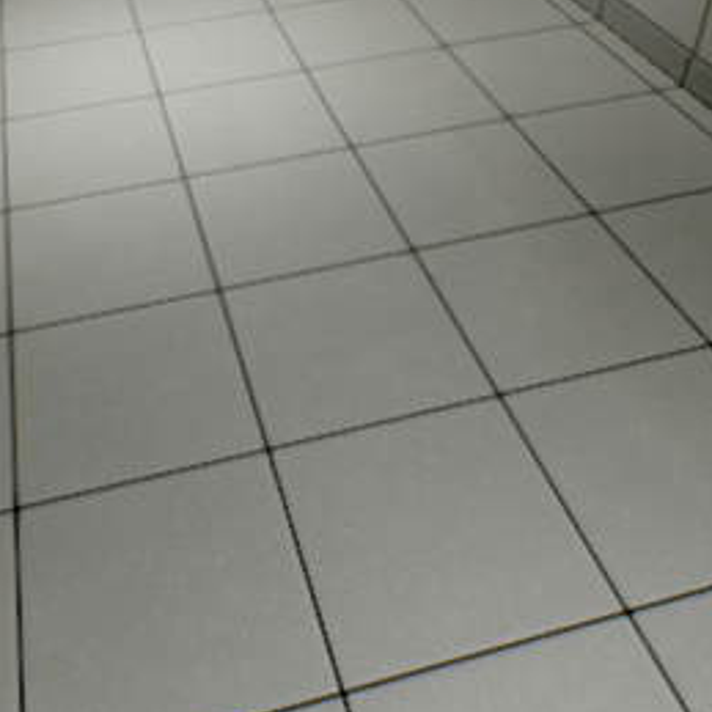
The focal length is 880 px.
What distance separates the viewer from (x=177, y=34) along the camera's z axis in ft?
10.1

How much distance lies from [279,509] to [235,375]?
36 centimetres

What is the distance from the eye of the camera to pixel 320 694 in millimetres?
1469

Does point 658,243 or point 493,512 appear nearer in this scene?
point 493,512

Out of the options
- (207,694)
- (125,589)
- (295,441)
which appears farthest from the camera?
(295,441)

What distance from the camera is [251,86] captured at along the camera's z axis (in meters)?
2.80

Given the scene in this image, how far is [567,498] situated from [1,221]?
5.26 ft

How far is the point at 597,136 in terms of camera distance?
260cm

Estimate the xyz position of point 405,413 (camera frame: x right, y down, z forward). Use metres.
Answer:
(0.09, 0.11, 1.87)

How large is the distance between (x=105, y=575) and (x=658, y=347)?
126cm

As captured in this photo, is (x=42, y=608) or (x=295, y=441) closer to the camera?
(x=42, y=608)

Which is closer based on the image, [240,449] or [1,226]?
[240,449]

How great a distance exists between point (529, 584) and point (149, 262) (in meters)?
1.18

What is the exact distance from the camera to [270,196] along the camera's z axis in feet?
7.83

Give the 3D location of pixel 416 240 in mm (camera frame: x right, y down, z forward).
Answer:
(146, -304, 2259)

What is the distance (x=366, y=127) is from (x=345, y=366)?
0.99m

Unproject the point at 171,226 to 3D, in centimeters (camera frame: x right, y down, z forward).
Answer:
(-50, -35, 229)

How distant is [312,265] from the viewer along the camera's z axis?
7.18ft

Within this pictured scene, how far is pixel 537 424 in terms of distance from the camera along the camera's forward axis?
186cm

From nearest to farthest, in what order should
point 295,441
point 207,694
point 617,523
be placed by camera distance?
1. point 207,694
2. point 617,523
3. point 295,441

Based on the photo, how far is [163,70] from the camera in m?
2.88

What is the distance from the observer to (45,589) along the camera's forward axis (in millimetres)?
1574

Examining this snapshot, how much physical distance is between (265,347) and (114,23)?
1.82 m
